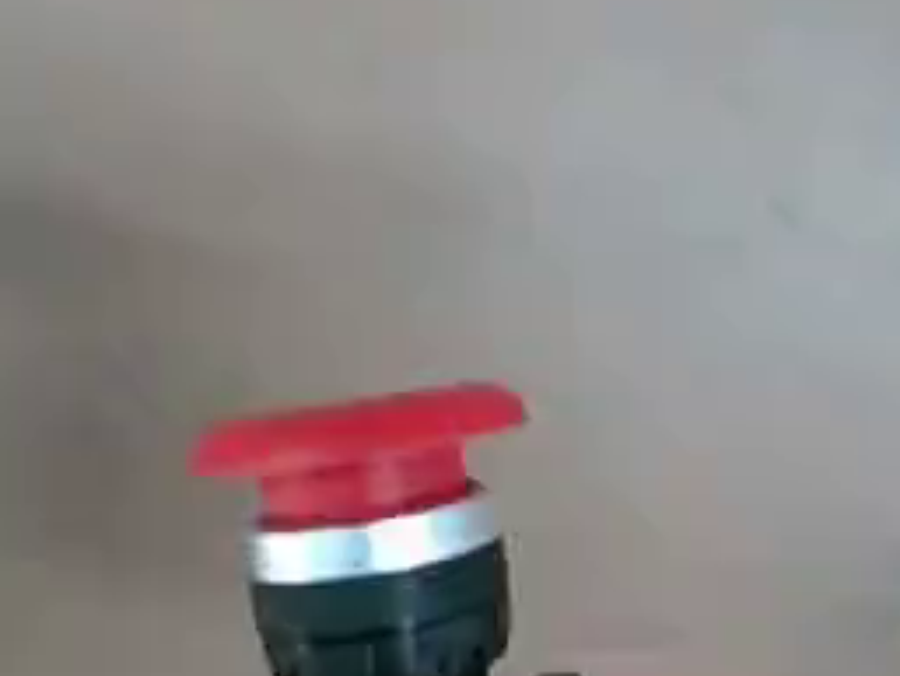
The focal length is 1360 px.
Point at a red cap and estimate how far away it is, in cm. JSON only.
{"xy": [372, 457], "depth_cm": 14.7}
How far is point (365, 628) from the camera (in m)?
0.145
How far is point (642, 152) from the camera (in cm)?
31.1
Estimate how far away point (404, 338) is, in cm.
31.5
